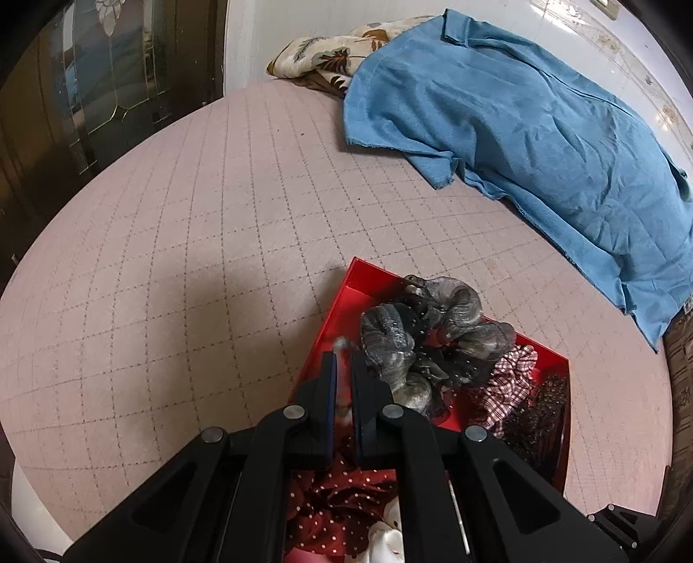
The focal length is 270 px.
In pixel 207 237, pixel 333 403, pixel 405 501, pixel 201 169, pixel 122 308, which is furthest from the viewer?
pixel 201 169

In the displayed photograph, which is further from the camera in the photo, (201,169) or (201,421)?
(201,169)

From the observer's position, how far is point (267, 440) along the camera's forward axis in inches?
2.56

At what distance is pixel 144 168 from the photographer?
0.264 metres

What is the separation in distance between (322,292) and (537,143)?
42.0 cm

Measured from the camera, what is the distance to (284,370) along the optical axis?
16.9 cm

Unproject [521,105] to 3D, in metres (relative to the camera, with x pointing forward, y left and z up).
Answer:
(0.306, -0.316, 0.331)

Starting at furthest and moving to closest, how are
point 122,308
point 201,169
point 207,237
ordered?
point 201,169
point 207,237
point 122,308

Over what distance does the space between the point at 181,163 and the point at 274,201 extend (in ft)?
0.539

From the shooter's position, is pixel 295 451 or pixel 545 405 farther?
pixel 545 405

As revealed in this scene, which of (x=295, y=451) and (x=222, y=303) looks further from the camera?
(x=222, y=303)

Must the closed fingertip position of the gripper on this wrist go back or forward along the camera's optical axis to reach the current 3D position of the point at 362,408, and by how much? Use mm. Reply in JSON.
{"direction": "back", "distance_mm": 49}

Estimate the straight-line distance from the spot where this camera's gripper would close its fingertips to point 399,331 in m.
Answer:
0.039

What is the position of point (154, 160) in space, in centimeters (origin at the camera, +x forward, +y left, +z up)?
(27.4, 27.1, 18.5)

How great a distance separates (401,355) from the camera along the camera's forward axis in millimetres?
142

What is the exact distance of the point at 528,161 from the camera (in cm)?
31.8

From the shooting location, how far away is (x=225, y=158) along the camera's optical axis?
0.291m

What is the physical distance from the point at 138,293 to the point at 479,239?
369 mm

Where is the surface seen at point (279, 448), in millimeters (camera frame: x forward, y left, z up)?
(63, 18, -43)

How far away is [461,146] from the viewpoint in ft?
1.170

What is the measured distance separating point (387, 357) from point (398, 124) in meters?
0.383

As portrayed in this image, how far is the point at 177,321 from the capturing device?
17.0cm

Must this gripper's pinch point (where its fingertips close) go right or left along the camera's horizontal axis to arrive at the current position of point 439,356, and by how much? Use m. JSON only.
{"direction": "right", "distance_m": 0.057}

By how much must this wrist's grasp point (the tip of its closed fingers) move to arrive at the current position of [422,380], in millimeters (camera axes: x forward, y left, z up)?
(14, -46, -18)

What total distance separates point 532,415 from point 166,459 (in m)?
0.255

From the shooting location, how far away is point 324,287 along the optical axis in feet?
0.698

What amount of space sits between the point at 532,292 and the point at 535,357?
0.128 meters
